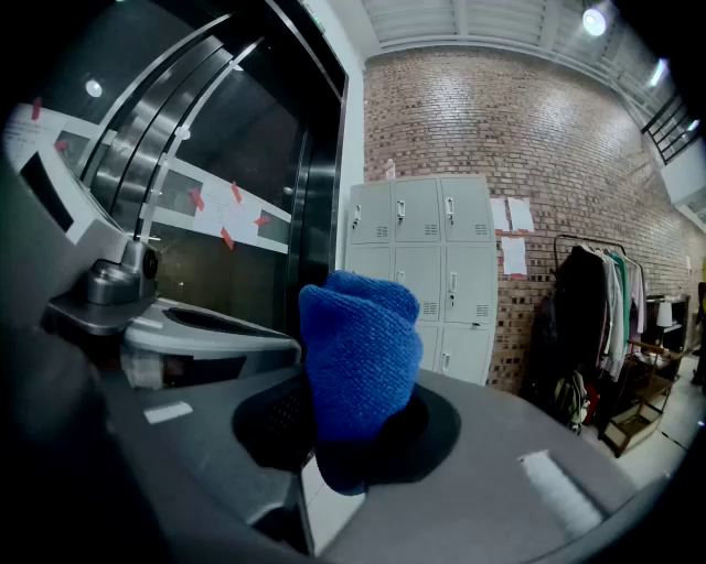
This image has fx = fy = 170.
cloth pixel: column 362, row 353
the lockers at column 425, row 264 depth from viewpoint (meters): 0.885
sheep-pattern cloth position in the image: not in view
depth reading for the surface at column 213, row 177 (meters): 0.500
